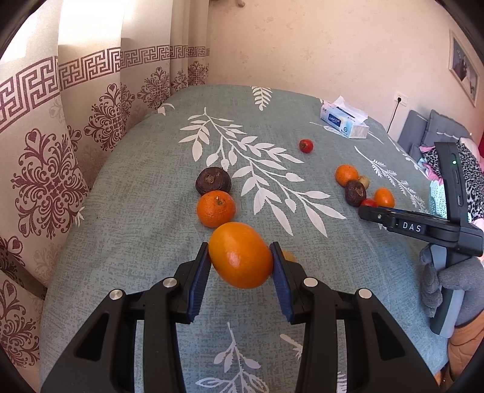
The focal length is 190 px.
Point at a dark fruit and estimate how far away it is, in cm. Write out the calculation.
Location: (212, 179)
Edge pixels: (195, 182), (230, 178)
Apparent span = √((230 − 195)² + (182 − 178)²) = 35 px
Physical span ≈ 4.2 cm
Distance from the camera = focal length × physical span ÷ apparent span = 190 × 4.2 ÷ 35 = 22.8 cm
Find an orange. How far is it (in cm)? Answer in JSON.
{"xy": [241, 257], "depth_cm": 9.6}
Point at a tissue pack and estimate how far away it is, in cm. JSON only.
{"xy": [333, 115], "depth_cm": 42.2}
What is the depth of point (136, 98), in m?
0.41
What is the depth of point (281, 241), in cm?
18.7
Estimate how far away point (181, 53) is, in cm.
45.5
